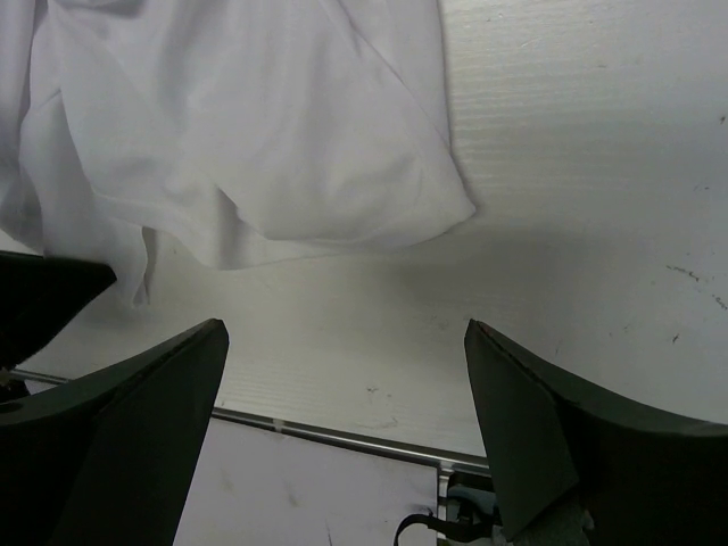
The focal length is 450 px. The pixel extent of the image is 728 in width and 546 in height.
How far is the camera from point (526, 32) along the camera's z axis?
0.583ft

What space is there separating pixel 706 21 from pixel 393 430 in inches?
10.47

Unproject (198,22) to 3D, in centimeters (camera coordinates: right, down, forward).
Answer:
(-8.1, -12.5, 21.4)

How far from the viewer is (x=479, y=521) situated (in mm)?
317

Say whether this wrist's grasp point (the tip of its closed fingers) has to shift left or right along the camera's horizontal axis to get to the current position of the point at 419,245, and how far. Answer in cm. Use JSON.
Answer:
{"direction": "right", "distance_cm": 3.5}

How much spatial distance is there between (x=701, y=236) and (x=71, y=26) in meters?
0.315

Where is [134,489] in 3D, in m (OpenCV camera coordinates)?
(-0.047, 0.043, 0.090)

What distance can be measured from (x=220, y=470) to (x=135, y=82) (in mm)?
311

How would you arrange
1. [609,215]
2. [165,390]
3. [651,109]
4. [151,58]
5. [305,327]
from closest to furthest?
[165,390] → [651,109] → [609,215] → [151,58] → [305,327]

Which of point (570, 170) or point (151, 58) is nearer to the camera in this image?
point (570, 170)

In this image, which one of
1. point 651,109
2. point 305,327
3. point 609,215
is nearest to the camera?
point 651,109

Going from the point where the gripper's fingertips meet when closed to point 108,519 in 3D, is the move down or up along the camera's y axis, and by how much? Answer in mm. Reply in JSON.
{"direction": "down", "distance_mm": 28}

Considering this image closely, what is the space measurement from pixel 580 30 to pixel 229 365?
0.939ft

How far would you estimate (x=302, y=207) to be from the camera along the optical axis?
0.788 feet

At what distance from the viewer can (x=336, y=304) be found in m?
0.269

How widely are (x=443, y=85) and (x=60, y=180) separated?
0.252m

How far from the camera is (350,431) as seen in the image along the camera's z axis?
31.8 cm

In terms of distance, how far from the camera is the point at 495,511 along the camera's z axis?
0.994 ft

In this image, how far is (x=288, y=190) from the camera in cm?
23.7

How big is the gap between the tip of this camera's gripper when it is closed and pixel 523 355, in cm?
6.1

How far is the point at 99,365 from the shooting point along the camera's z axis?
0.373 metres

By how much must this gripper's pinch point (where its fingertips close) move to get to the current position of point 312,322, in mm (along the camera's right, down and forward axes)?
(-27, 10, 132)

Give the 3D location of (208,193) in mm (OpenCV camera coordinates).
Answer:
(-90, -50, 258)

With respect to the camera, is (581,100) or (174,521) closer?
(174,521)

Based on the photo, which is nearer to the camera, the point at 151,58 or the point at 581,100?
the point at 581,100

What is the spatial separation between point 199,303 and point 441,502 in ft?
0.729

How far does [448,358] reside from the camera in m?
0.263
